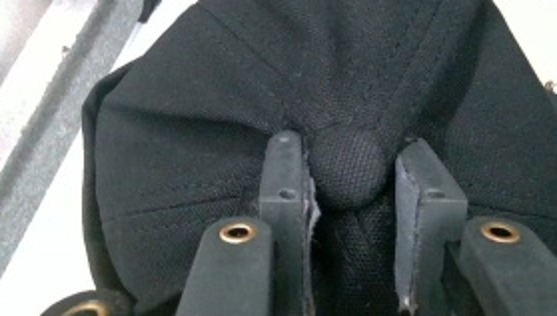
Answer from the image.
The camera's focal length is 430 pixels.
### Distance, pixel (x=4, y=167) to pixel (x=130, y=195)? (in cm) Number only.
153.8

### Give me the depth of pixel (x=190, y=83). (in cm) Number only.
12.7

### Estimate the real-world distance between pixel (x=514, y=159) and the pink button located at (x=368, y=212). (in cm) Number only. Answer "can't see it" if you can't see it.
can't see it

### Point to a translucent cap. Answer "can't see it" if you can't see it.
can't see it

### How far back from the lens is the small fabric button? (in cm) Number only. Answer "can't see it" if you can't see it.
9.3

